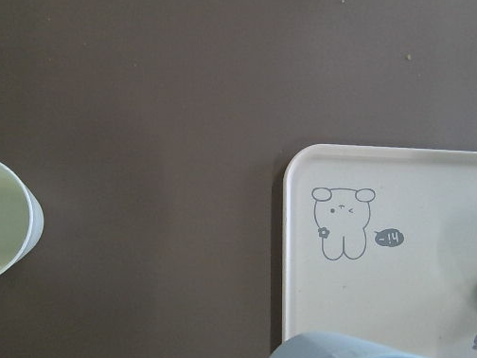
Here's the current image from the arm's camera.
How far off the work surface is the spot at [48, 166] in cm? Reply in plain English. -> It's 0.0 centimetres up.
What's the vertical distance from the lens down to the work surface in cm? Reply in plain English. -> The camera is at 35.9 centimetres.
